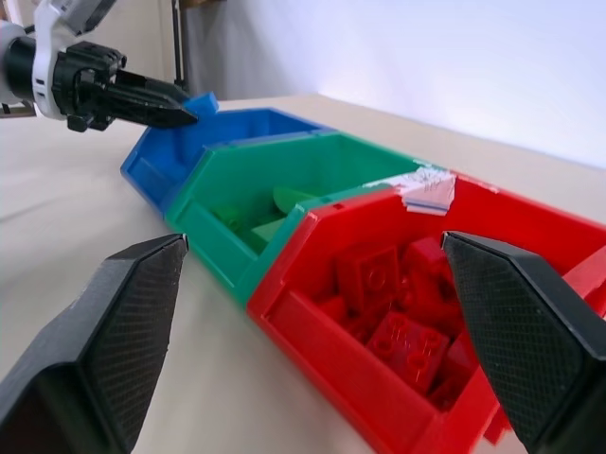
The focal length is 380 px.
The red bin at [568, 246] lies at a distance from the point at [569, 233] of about 0.8 cm.
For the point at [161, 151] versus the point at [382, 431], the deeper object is the point at [161, 151].
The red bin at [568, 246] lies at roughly 21.5 cm from the camera.
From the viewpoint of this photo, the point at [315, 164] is 34.2 cm away.
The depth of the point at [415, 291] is 21.5 cm.
